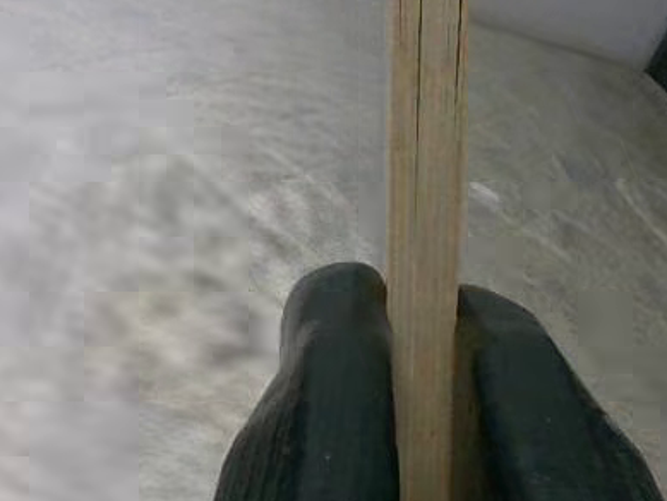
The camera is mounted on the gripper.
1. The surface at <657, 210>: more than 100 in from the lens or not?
No.
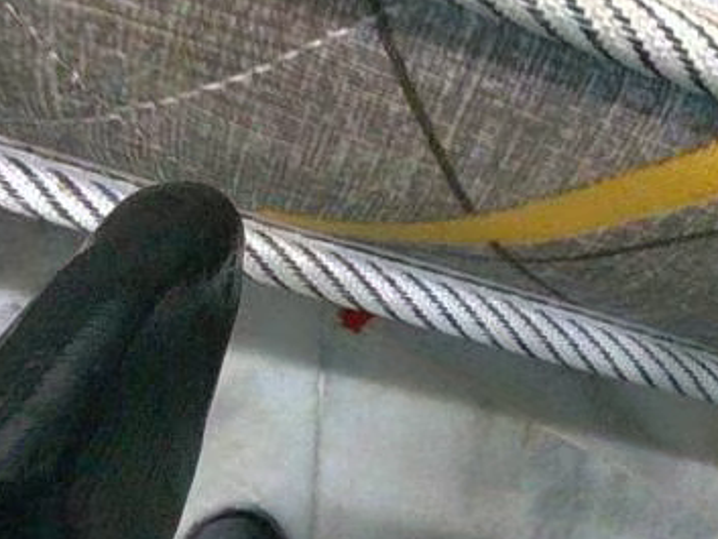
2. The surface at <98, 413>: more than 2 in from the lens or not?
Yes.
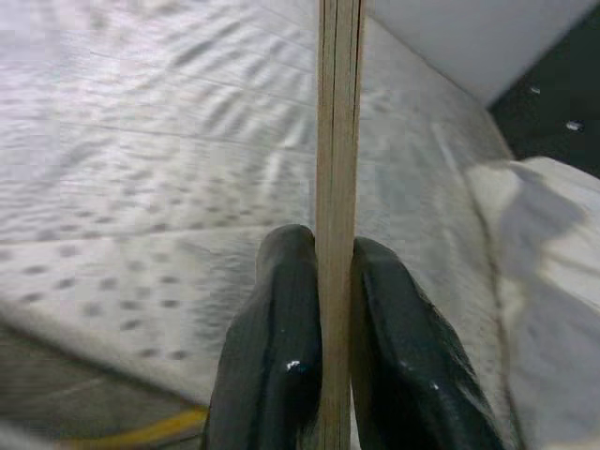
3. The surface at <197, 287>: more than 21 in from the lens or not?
No.
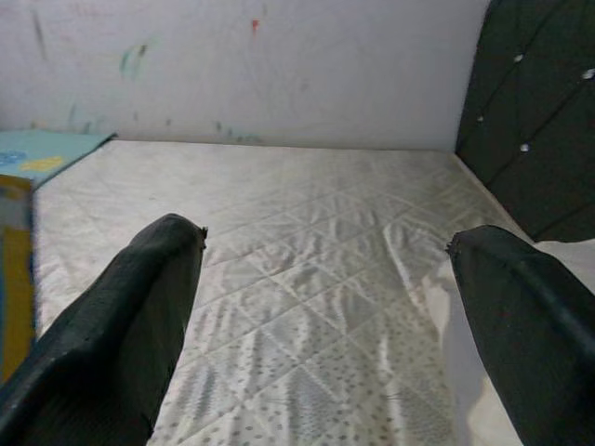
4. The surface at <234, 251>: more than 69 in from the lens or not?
No.
